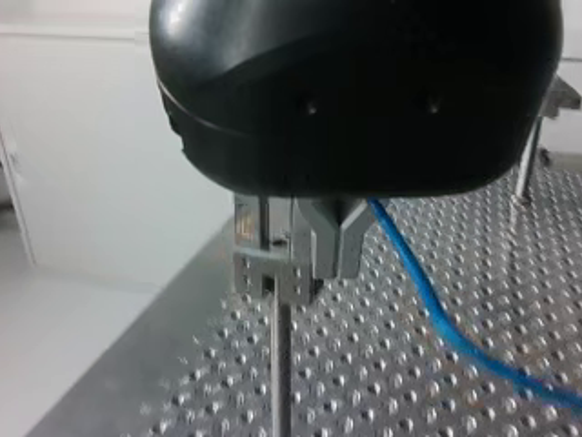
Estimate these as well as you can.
Input: Report the depth value at the thin post at pixel column 280, row 383. Measure in inches. No need to be exact. Say it as you would aloud.
Output: nine inches
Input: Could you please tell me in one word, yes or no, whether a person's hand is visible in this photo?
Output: No
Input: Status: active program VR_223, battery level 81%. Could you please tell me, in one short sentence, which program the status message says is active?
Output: The active program is VR_223.
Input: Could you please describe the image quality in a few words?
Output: Slightly blurry and low resolution
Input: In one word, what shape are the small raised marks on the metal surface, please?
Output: Round
